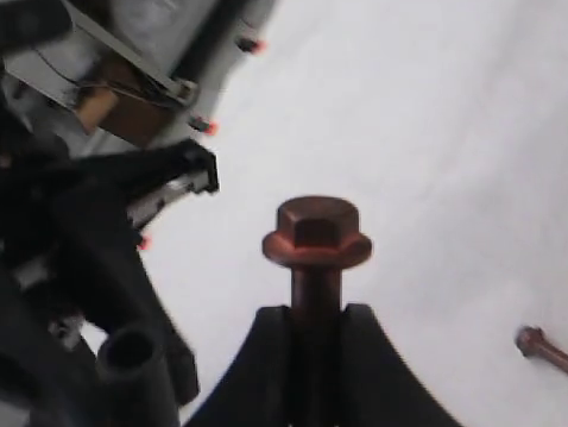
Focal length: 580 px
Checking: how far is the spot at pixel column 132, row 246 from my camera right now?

15.9 centimetres

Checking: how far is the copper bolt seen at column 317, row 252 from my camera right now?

10.0 centimetres

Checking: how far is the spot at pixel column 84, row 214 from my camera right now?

16.4 centimetres

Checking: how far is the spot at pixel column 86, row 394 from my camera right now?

13.9 centimetres

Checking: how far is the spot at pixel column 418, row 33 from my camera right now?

64.2 centimetres

